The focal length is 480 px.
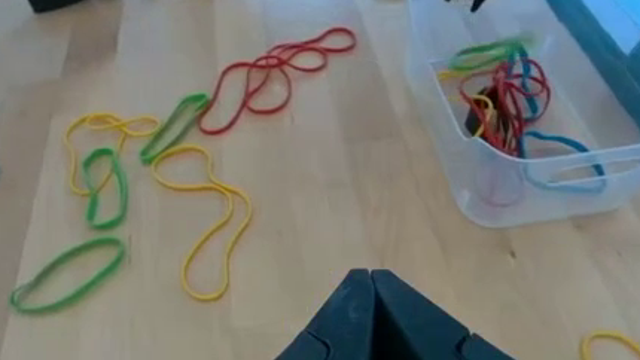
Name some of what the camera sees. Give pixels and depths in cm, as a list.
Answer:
- bin (603, 98): 40.2 cm

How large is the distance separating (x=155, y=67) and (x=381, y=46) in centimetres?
20.5

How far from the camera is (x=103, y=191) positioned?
35.0 centimetres

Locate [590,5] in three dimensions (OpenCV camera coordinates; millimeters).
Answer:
(245, -158, 449)

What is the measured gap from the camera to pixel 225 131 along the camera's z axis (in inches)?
15.12

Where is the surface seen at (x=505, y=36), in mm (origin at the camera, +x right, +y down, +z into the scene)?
(170, -132, 454)

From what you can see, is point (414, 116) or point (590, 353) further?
point (414, 116)

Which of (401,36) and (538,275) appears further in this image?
(401,36)

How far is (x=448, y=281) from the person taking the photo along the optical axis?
0.994ft

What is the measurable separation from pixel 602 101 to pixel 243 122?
29.2cm

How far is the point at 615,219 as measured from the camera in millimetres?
331

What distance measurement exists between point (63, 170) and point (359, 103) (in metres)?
0.238

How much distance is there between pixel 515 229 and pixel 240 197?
192 millimetres

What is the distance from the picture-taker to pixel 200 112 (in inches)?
15.69

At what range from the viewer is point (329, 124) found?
0.389 metres

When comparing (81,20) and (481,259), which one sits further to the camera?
(81,20)

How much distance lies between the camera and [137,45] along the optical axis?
45.4cm

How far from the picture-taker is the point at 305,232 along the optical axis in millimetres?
326
